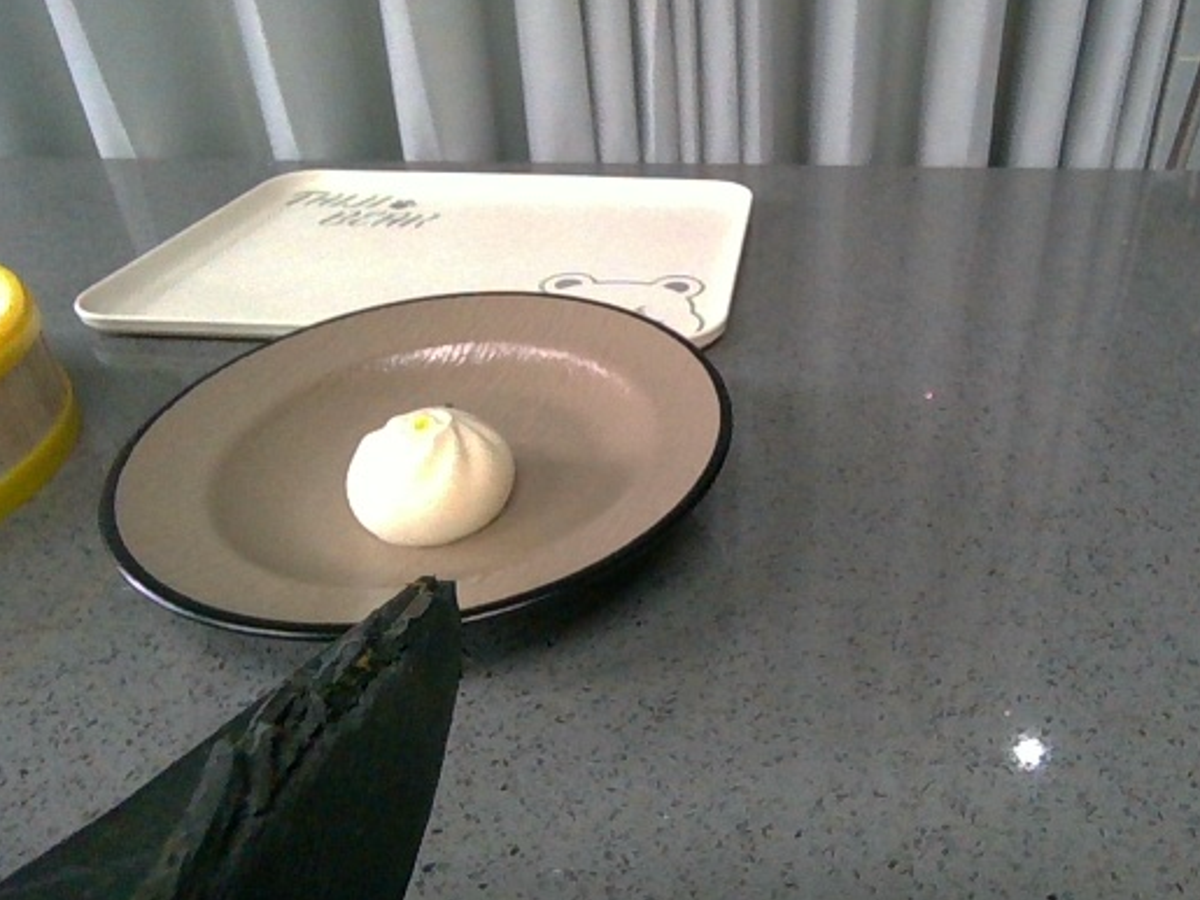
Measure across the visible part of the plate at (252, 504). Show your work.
Real size ≈ 21.6 cm
Opposite edges: (100, 498), (730, 430)
Apparent size = √((730 − 100)² + (498 − 430)²) = 634 px
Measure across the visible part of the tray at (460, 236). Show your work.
Real size ≈ 37.4 cm
Opposite edges: (151, 250), (740, 261)
Apparent size = √((740 − 151)² + (261 − 250)²) = 589 px
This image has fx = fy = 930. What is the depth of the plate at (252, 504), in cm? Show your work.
Depth = focal length × real size ÷ apparent size = 930 × 21.6 ÷ 634 = 31.7 cm
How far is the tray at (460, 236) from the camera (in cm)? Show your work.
Depth = focal length × real size ÷ apparent size = 930 × 37.4 ÷ 589 = 59.1 cm
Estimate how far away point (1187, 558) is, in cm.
35.4
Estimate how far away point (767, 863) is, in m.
0.24
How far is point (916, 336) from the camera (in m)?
0.52
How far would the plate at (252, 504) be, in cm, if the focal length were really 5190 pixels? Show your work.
Depth = focal length × real size ÷ apparent size = 5190 × 21.6 ÷ 634 = 176.8 cm
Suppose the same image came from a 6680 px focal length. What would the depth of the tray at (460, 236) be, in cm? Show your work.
Depth = focal length × real size ÷ apparent size = 6680 × 37.4 ÷ 589 = 424.2 cm
